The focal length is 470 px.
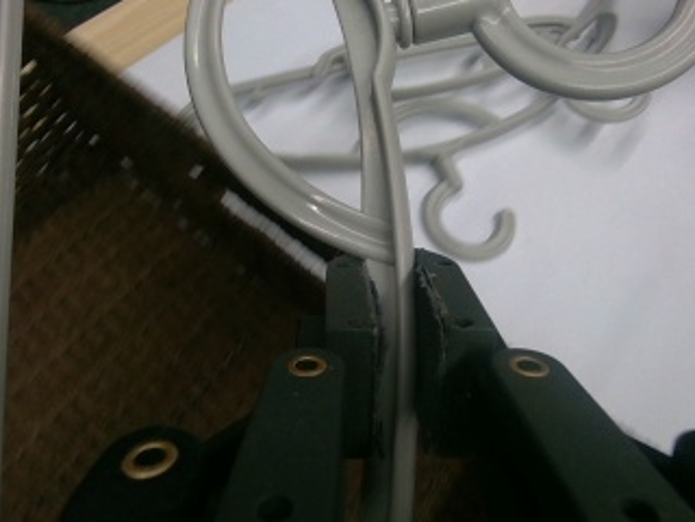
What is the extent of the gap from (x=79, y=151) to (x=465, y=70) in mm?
312

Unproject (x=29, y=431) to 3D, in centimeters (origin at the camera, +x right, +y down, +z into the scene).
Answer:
(-17.0, 9.1, 25.0)

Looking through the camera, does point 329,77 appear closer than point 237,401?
No

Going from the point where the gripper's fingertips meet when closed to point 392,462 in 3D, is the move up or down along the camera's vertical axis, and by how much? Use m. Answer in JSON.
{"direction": "down", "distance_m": 0.030}

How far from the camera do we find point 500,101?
1.299ft

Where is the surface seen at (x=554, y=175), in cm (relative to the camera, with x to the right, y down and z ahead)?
(16.1, -6.7, 36.5)

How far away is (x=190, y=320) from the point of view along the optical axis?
0.28 m

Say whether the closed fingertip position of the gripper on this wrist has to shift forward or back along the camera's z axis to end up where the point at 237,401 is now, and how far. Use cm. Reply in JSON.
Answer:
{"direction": "forward", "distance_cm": 15.0}

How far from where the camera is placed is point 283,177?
0.10 m

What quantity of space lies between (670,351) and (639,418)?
5.4 cm

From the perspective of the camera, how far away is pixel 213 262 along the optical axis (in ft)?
0.98

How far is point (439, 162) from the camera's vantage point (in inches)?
13.90

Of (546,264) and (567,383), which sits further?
(546,264)

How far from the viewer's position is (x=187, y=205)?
0.939ft

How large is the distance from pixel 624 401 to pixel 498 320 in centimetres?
8.9

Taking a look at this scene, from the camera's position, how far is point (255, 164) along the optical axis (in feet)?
0.34

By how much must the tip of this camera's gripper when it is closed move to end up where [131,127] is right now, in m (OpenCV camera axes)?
(-0.126, -0.080, 0.139)

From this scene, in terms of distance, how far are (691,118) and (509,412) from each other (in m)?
0.46

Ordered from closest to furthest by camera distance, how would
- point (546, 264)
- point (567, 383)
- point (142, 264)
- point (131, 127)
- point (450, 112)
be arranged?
1. point (567, 383)
2. point (131, 127)
3. point (142, 264)
4. point (546, 264)
5. point (450, 112)

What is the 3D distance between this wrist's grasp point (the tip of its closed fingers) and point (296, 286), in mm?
149

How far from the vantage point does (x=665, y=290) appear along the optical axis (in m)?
0.33

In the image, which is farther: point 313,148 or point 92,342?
point 313,148

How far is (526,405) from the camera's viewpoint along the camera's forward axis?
0.06 m

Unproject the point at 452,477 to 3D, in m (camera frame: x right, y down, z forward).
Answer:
(0.057, 0.117, 0.255)

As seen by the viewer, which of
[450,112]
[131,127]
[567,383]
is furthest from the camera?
[450,112]

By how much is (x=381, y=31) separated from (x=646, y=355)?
0.29 m

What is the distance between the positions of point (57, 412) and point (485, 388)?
0.871ft
